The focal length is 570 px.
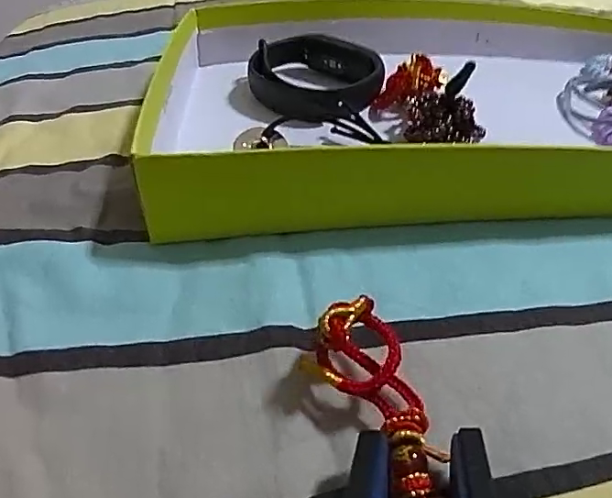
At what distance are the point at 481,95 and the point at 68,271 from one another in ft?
0.657

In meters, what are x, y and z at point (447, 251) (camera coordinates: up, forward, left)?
(-0.001, 0.180, -0.046)

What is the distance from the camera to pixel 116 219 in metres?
0.197

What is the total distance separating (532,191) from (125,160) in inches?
6.33

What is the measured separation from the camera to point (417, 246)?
0.596 feet

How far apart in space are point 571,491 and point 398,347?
0.057 meters

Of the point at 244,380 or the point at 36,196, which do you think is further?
the point at 36,196

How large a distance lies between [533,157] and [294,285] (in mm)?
86

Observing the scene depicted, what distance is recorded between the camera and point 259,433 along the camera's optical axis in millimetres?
135

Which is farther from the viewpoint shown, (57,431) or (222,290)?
(222,290)

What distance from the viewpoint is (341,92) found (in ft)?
0.756

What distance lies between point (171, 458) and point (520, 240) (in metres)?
0.132

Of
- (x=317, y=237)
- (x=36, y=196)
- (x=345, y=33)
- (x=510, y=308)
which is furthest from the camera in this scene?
(x=345, y=33)

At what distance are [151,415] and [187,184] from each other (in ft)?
0.227

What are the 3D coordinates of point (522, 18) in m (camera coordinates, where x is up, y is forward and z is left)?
(0.134, 0.286, -0.117)

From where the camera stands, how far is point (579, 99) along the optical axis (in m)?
0.262

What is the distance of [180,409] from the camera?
14.1 centimetres

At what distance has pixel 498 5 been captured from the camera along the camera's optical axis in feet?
0.927

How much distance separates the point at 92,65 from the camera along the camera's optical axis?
306 mm

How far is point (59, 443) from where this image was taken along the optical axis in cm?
13.4

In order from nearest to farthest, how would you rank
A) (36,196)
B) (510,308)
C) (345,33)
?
(510,308), (36,196), (345,33)

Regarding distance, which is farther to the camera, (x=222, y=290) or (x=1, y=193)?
(x=1, y=193)

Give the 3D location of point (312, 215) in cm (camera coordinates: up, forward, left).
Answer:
(1.1, 18.2, -0.2)
